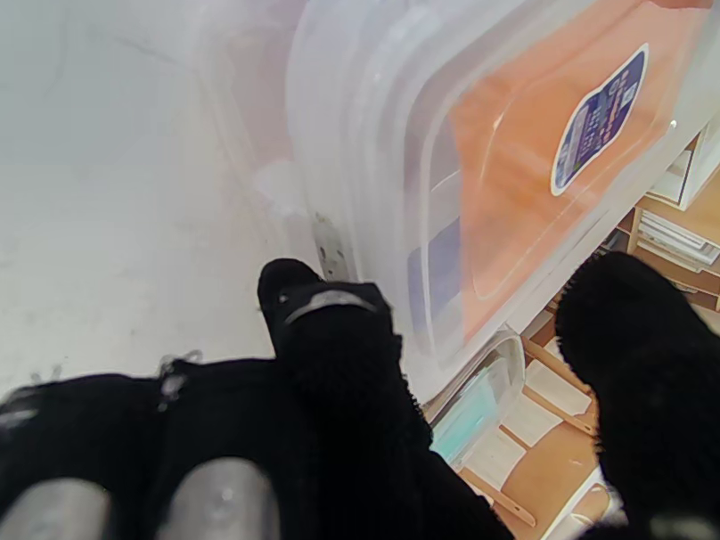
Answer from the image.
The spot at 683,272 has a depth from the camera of 65 centimetres.
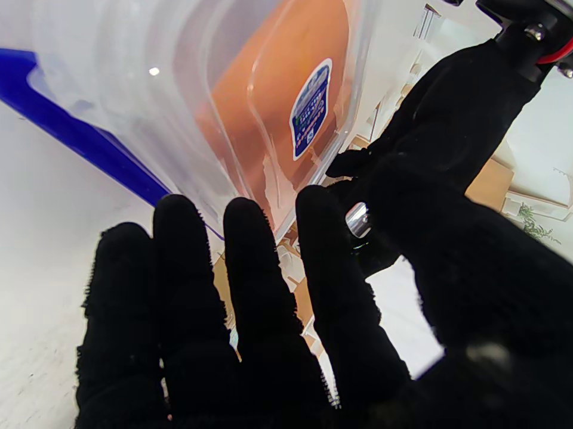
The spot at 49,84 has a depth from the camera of 12 centimetres.
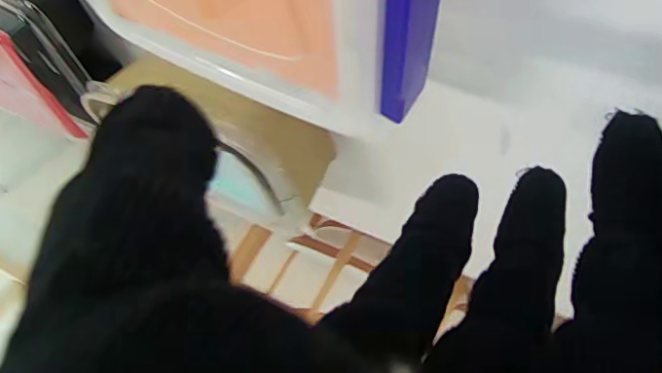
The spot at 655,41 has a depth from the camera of 18 centimetres.
